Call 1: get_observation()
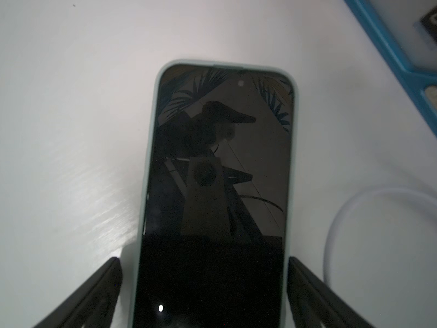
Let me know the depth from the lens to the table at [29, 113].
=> 95 mm or so.
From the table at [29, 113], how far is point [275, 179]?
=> Around 141 mm, point to point.
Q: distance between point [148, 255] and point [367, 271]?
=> Approximately 116 mm.
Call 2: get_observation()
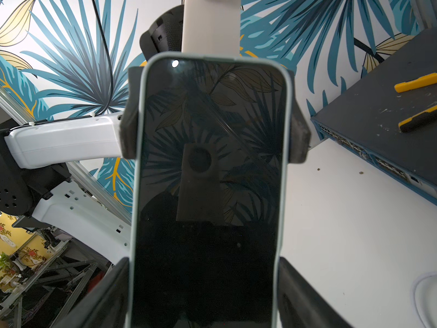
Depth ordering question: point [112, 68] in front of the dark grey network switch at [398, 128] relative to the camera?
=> no
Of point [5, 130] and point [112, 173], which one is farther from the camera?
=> Point [112, 173].
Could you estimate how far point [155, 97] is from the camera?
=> Point [155, 97] sits about 82 mm away.
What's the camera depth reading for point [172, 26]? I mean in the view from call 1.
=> About 107 mm from the camera.
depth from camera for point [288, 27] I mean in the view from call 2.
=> Around 482 mm.
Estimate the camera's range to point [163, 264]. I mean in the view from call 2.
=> Somewhere near 84 mm.
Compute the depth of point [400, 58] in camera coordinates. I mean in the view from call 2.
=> I'd say 456 mm.
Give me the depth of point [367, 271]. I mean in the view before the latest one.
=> Point [367, 271] sits about 107 mm away.
